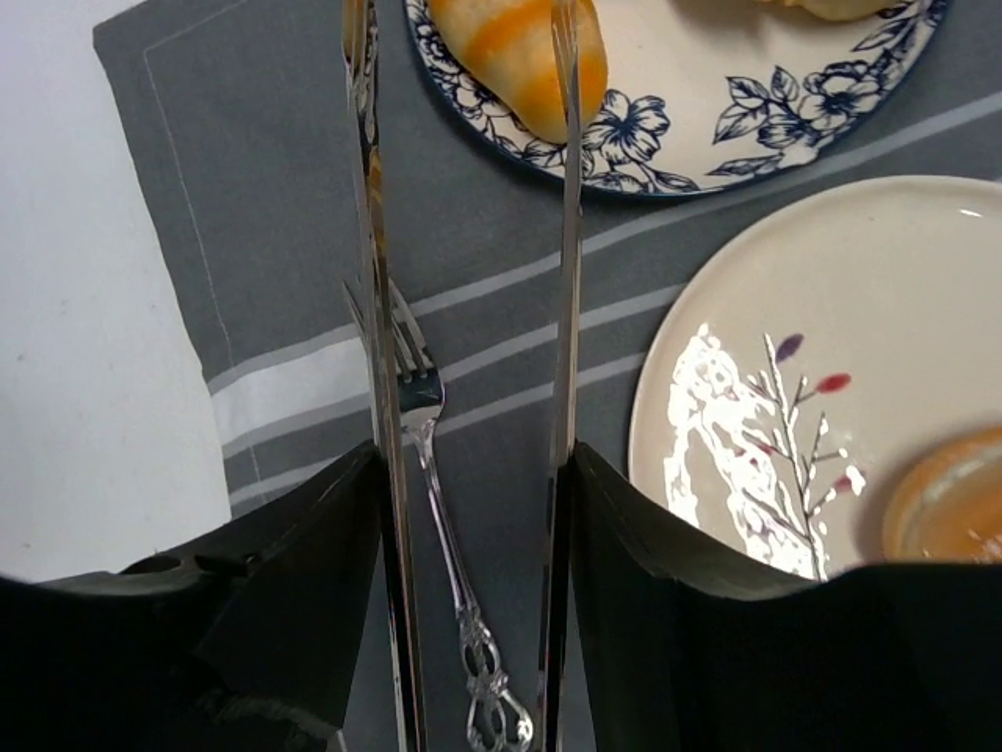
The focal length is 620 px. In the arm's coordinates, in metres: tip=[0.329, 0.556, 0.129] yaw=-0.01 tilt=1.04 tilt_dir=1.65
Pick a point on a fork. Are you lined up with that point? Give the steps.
Fork: pixel (443, 525)
Spot straight below the gripper: (521, 463)
Offset right in the picture ≈ -0.032 m
Offset up in the picture ≈ -0.025 m
Picture right, in the arm's axes = (cos(yaw), sin(yaw)) = (cos(-0.01), sin(-0.01)) = (1.000, -0.010)
Picture up, in the arm's axes = (-sin(yaw), cos(yaw)) = (0.010, 1.000)
Move = offset right × picture right + offset up × picture up = -0.032 × (1.000, -0.010) + (-0.025) × (0.010, 1.000) = (-0.032, -0.025) m
Goal = tip + move = (0.329, 0.556) + (-0.032, -0.025) = (0.297, 0.531) m
Length of the move = √((-0.032)² + (-0.025)²) = 0.041 m
Lined up (within 0.02 m)? 0.041 ≥ 0.02, so no
